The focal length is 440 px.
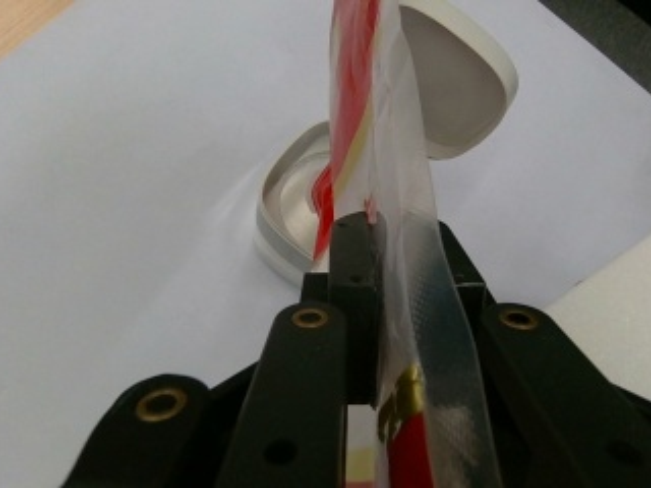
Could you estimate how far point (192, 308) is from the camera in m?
0.30

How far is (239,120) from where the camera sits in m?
0.34

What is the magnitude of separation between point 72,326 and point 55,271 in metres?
0.04

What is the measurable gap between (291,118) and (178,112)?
0.08 m

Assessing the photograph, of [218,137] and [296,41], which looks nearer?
[218,137]

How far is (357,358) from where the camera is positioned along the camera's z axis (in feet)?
0.28

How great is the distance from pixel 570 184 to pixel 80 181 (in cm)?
38.3

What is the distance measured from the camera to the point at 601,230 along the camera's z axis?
0.36 metres

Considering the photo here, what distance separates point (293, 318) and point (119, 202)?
27.2cm

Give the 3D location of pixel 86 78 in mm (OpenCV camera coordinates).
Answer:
(-172, -120, 323)

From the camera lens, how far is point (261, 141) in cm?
33.4

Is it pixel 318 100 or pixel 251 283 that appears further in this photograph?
pixel 318 100

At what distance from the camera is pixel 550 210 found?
1.186 feet

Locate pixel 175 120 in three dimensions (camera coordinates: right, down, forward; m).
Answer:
(-0.109, -0.090, 0.327)

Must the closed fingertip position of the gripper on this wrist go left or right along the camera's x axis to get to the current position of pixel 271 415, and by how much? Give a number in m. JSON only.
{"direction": "left", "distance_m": 0.021}

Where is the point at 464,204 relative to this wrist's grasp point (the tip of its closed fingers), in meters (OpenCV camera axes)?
(0.098, -0.034, 0.239)

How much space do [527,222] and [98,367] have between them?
0.33 m

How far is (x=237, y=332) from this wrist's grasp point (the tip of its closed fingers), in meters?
0.21

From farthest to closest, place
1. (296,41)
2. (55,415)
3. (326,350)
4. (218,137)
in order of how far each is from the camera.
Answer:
(296,41)
(218,137)
(55,415)
(326,350)

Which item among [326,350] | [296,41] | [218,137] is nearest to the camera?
[326,350]

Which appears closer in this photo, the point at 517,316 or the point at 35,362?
the point at 517,316

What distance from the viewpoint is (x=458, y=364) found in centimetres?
7.0

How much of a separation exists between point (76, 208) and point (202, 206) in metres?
0.08

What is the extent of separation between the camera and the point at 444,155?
0.751ft

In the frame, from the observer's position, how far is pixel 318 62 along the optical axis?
355 mm

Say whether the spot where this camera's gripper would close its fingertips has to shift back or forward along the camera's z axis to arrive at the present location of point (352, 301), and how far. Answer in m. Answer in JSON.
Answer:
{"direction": "back", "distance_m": 0.026}

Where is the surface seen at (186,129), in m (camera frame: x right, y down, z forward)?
(-0.102, -0.084, 0.327)
